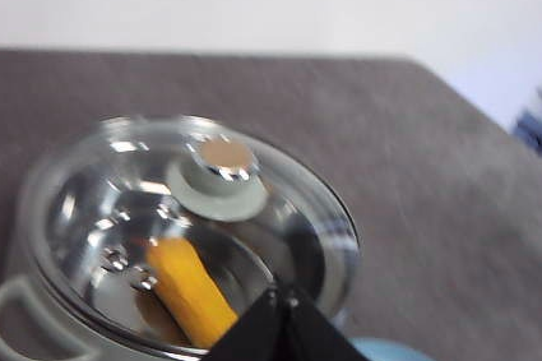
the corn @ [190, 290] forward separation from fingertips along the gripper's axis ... 0.263 meters.
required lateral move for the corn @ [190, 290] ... Left.
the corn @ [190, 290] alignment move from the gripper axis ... 0.069 meters left, 0.153 meters down.
